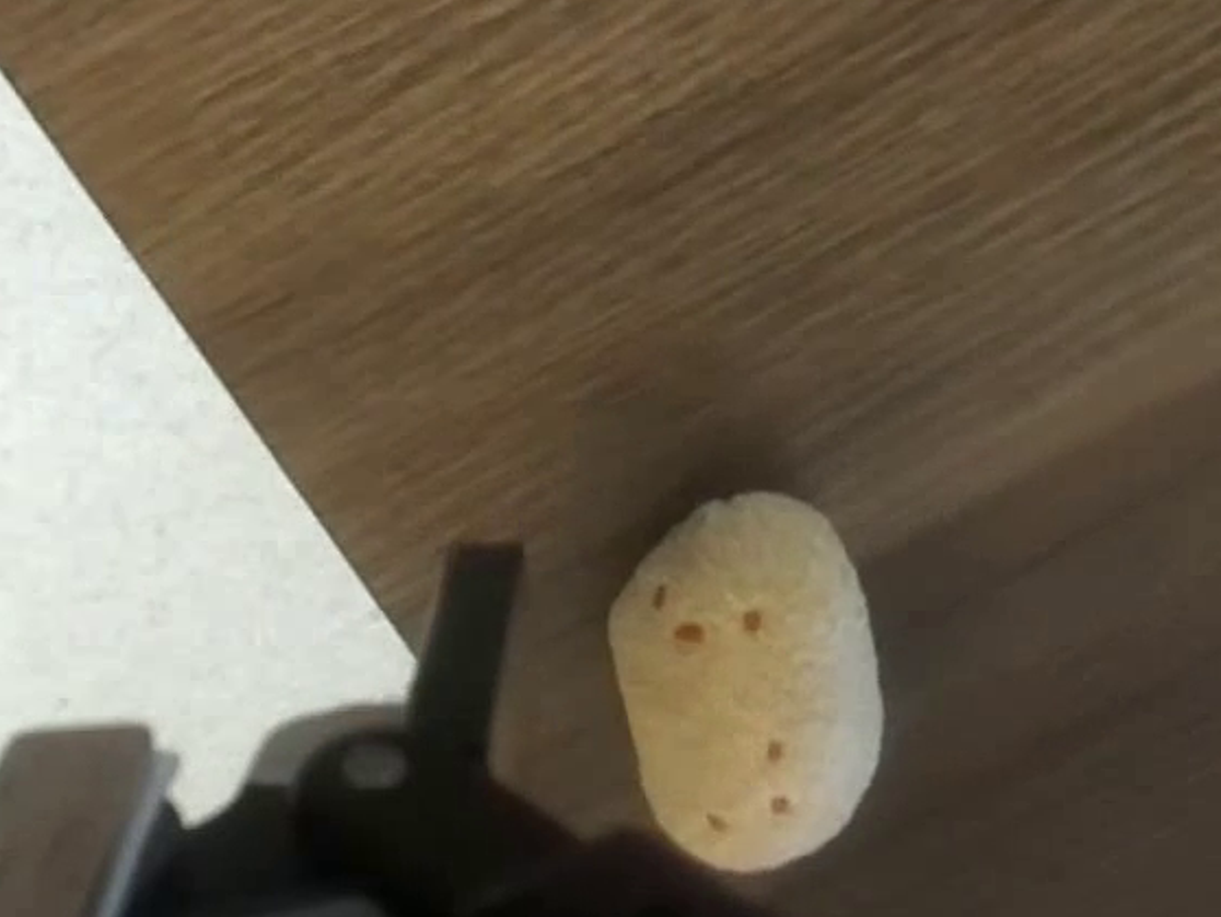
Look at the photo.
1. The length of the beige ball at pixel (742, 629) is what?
~5.4 centimetres
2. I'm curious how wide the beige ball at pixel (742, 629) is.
~3.7 centimetres
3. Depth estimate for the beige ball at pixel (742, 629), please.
~22.6 centimetres
